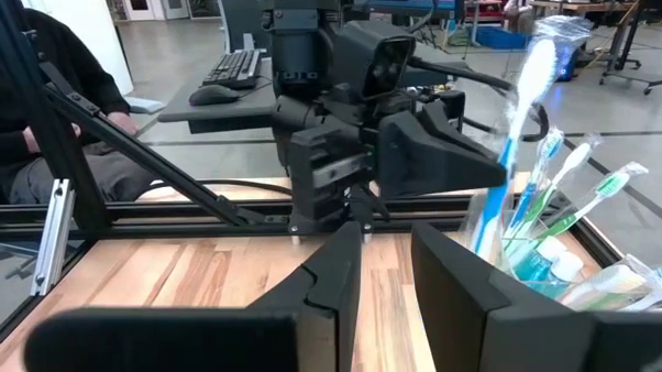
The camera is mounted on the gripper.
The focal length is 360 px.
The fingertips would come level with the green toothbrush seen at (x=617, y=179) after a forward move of 23.6 cm.
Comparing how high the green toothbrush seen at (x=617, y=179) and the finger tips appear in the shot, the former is higher.
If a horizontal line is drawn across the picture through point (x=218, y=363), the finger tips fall above it.
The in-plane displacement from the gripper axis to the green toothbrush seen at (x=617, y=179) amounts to 25.5 cm to the right and 7.4 cm down.
